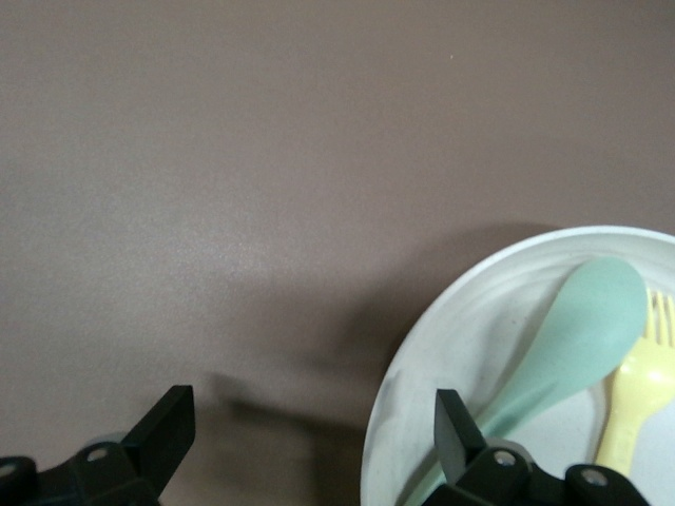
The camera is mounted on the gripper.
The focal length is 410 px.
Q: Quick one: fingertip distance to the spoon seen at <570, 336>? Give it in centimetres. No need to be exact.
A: Around 11 centimetres to the spoon seen at <570, 336>.
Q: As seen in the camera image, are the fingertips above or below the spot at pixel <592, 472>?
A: In the camera image, the fingertips are above the spot at pixel <592, 472>.
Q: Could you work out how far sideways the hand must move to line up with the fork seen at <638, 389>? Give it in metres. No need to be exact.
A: 0.14 metres to the right, roughly.
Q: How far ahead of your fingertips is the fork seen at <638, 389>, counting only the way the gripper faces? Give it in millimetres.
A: Approx. 9 millimetres.
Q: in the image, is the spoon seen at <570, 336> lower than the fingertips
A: No.
